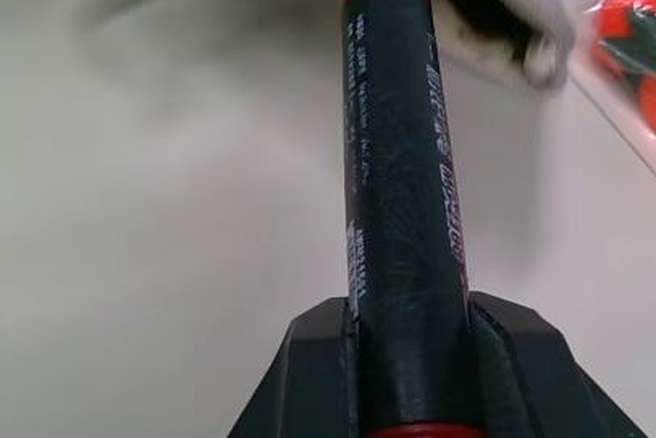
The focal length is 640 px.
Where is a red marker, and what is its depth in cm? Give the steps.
Location: (404, 241)
Edges: (346, 204), (456, 195)
Apparent size = √((456 − 346)² + (204 − 195)²) = 110 px
Physical size ≈ 1.7 cm
Distance = focal length × physical size ÷ apparent size = 640 × 1.7 ÷ 110 = 9.9 cm
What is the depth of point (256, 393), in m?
0.070
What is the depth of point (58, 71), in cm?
15.7
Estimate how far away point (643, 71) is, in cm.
26.8
